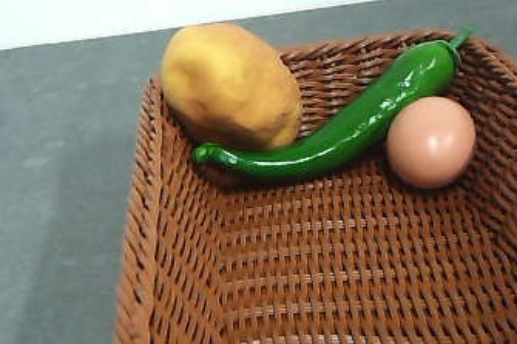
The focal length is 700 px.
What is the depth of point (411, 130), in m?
0.355
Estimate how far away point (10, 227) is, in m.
0.415
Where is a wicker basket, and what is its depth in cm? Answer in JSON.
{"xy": [352, 317], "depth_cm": 29.8}
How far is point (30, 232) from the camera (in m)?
0.407
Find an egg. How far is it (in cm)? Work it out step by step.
Position in the image: (431, 139)
Edge pixels: (430, 97), (430, 187)
Size in the image = 187 − 97 = 90 px
True size ≈ 4.8 cm
Distance = focal length × true size / size in the image = 700 × 4.8 / 90 = 37.3 cm
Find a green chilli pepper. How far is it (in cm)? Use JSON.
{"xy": [420, 73], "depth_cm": 38.4}
